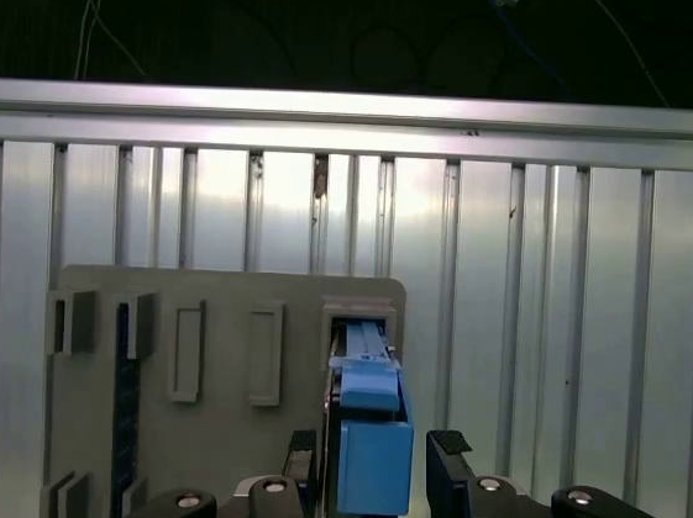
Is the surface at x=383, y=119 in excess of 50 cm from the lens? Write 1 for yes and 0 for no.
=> 0
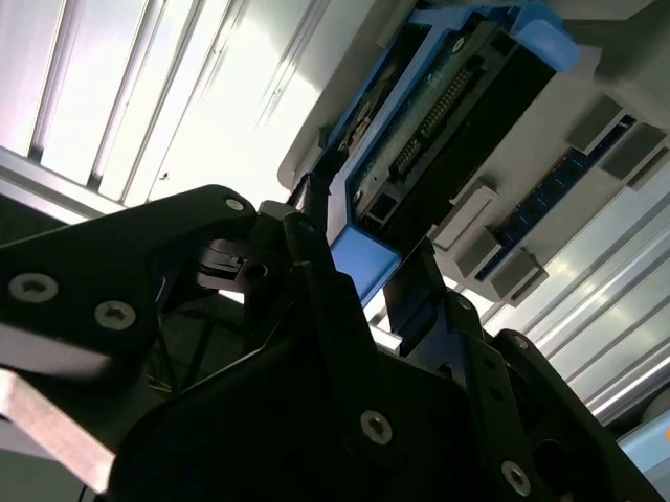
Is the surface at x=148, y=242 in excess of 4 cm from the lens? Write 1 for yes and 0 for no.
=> 1
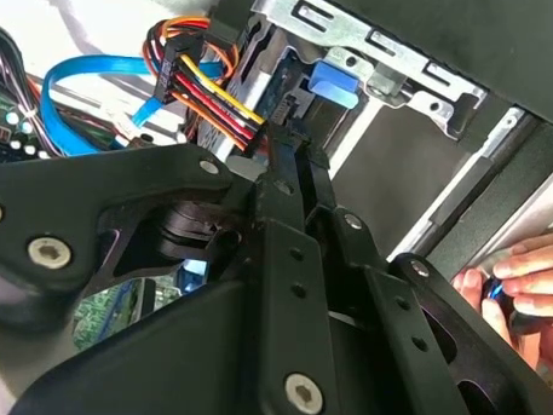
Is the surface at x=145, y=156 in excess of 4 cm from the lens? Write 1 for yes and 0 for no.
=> 1
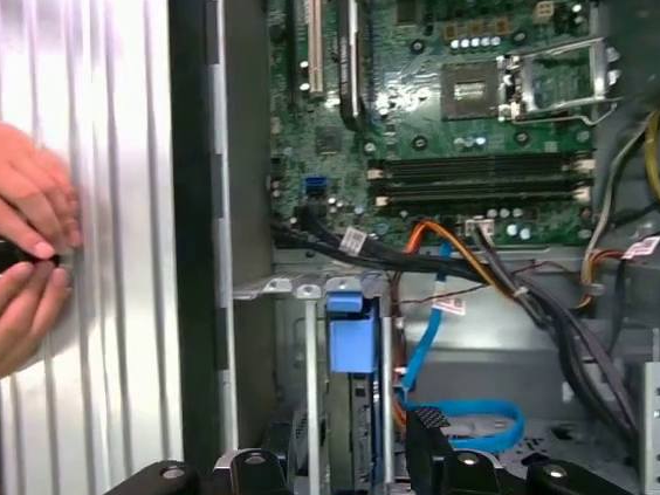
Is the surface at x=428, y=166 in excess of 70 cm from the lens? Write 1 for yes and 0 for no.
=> 0
